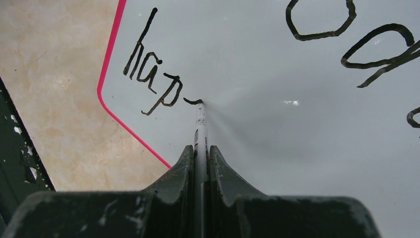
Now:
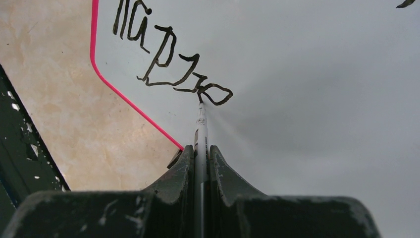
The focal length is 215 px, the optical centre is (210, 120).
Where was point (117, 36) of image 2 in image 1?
[126, 77]
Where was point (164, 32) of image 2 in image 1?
[171, 79]
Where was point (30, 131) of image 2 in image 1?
[30, 154]
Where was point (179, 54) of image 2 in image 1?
[183, 98]
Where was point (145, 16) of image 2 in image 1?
[155, 65]
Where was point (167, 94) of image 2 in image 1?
[168, 127]
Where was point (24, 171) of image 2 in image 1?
[20, 194]
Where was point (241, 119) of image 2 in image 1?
[236, 155]
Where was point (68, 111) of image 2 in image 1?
[70, 136]
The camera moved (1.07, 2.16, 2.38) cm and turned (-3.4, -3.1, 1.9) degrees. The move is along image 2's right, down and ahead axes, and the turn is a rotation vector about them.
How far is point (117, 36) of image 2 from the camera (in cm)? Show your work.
Match in image 1: (126, 77)
Lens distortion: small
Without the rotation = (126, 77) rotated by (3.4, 3.1, -1.9) degrees = (137, 67)
Parallax in y = 67 - 36 = 31 px
Pixels from centre = 67 - 120 = -53 px
Depth = (focal length * move down - pixels from centre * move ahead) / parallax = (215 * 2.16 - (-53) * 2.38) / 31 = (464.4 - (-126.14)) / 31 = 590.54 / 31 = 19.0 cm
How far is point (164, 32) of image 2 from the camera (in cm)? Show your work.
Match in image 1: (171, 79)
Lens distortion: small
Without the rotation = (171, 79) rotated by (3.4, 3.1, -1.9) degrees = (181, 67)
Parallax in y = 67 - 32 = 35 px
Pixels from centre = 67 - 120 = -53 px
Depth = (focal length * move down - pixels from centre * move ahead) / parallax = (215 * 2.16 - (-53) * 2.38) / 35 = (464.4 - (-126.14)) / 35 = 590.54 / 35 = 16.9 cm
